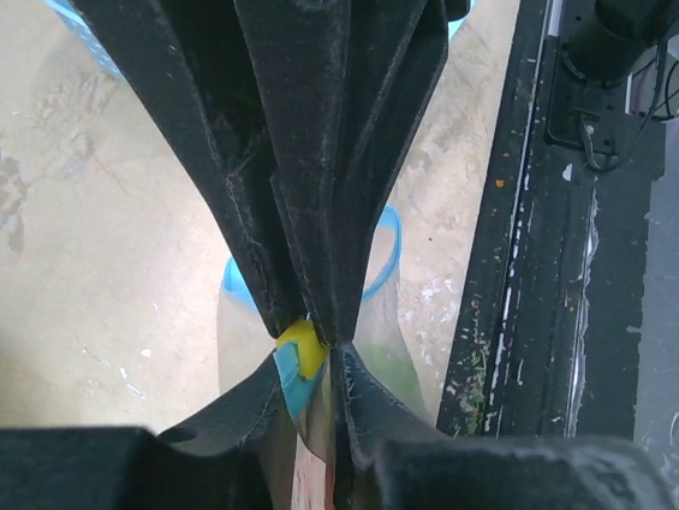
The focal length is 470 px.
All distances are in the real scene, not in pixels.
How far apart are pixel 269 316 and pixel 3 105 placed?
46.6 centimetres

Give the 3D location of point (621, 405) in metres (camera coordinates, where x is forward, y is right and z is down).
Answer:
(0.354, 0.219, 0.117)

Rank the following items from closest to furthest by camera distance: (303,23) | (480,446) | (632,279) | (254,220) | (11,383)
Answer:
(480,446)
(303,23)
(254,220)
(11,383)
(632,279)

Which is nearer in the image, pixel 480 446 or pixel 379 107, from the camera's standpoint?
pixel 480 446

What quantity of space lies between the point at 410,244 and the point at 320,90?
1.112 ft

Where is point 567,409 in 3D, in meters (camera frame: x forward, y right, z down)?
(0.354, 0.176, 0.119)

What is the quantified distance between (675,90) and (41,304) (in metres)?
0.608

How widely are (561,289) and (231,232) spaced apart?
0.363 meters

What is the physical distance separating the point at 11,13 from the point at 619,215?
61.2 cm

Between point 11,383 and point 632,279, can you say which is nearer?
point 11,383

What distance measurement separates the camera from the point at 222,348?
36.3cm

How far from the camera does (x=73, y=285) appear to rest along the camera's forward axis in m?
0.377

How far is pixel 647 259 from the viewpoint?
0.396m

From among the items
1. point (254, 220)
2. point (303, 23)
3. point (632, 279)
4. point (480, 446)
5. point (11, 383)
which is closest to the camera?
point (480, 446)

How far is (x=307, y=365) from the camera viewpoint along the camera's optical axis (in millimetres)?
104

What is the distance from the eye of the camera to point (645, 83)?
458mm

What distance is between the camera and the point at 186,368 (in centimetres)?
35.8

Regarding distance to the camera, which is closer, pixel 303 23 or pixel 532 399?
pixel 303 23

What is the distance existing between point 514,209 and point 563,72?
16.0cm

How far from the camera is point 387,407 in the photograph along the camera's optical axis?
8.8cm

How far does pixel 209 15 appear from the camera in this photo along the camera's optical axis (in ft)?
0.235

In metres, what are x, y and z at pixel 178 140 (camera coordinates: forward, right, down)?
(0.082, -0.028, -0.020)

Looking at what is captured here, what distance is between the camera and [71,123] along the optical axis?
42.8cm
